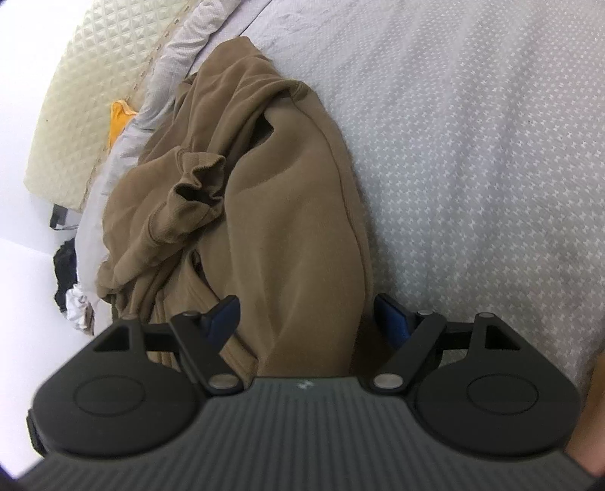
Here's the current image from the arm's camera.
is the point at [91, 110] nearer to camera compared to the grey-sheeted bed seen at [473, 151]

No.

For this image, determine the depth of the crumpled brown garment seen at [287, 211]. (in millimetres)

Around 170 millimeters.

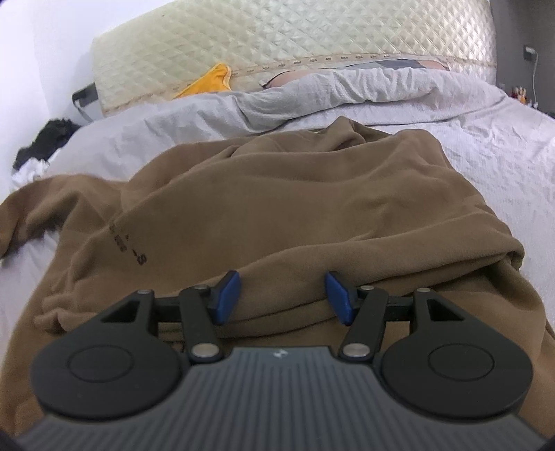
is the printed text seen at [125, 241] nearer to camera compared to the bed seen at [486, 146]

Yes.

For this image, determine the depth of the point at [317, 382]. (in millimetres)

Around 47 millimeters.

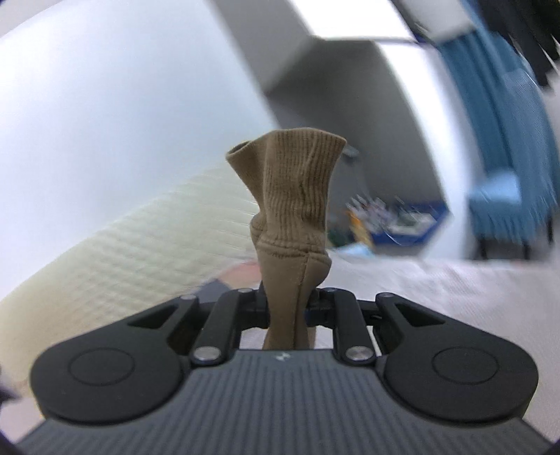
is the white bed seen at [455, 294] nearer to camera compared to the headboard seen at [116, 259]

Yes.

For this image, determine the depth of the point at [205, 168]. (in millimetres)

Around 1123 millimeters.

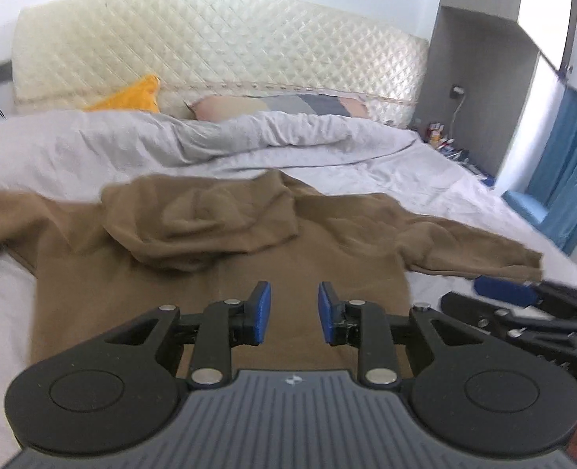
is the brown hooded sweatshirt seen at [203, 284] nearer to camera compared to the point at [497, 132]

Yes.

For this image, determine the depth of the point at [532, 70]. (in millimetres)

Around 997 millimeters.

